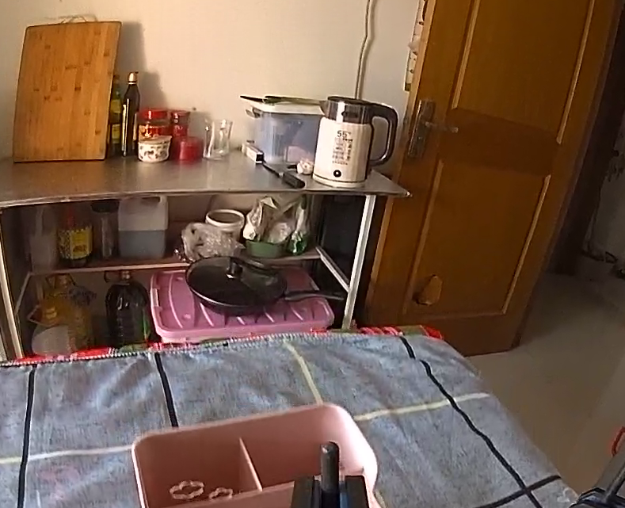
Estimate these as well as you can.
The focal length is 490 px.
1. Give the range difference of point (224,125) relative to the thin black chopstick @ (329,483).
4ft
2. How far does the camera sit from point (583,215)?
10ft
3. Depth to point (156,227), please.
5ft
